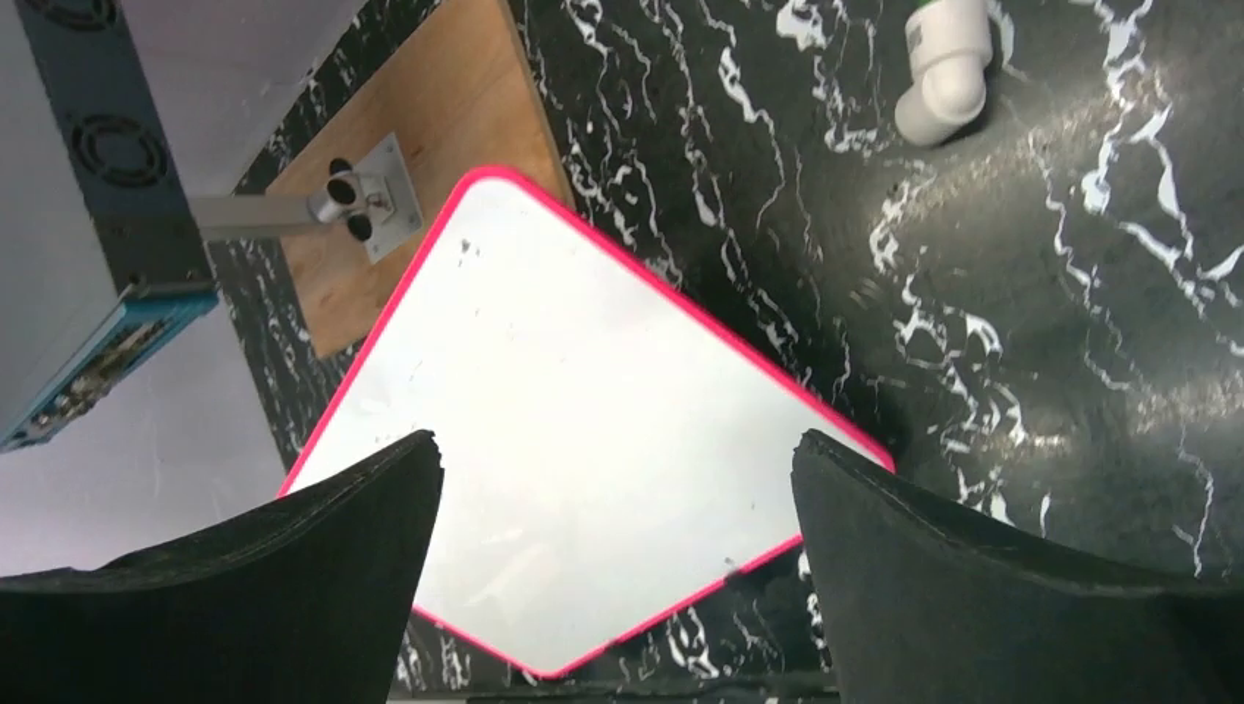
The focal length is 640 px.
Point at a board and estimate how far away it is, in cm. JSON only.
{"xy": [619, 424], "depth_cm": 38.9}
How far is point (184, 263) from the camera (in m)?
0.306
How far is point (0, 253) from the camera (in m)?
0.387
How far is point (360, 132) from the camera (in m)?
0.646
